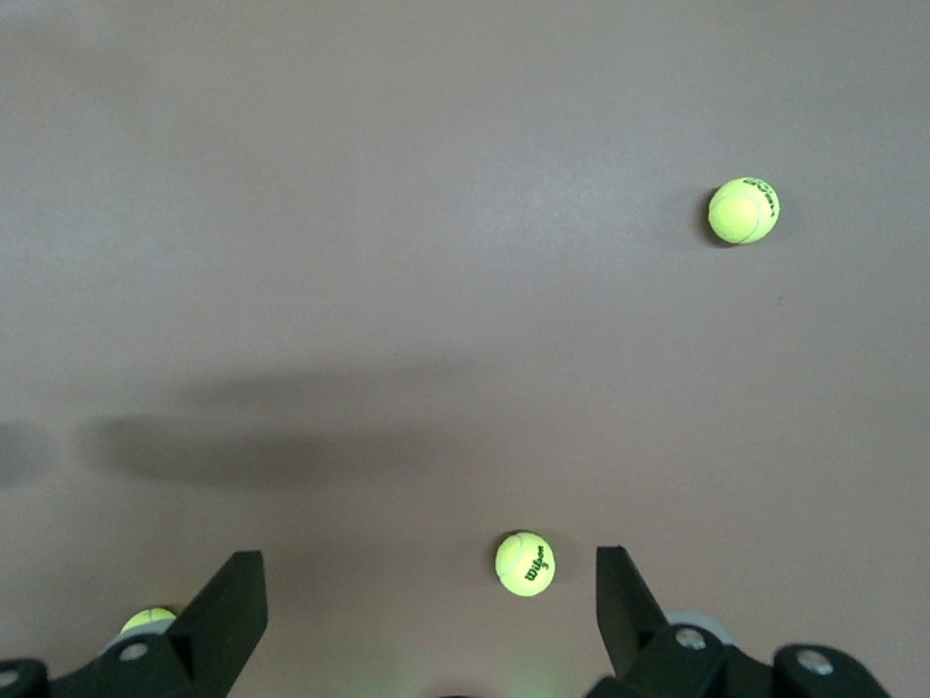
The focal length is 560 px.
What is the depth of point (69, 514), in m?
0.69
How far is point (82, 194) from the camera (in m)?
0.63
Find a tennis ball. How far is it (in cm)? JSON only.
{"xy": [744, 204], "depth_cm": 56.1}
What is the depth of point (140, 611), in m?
0.70
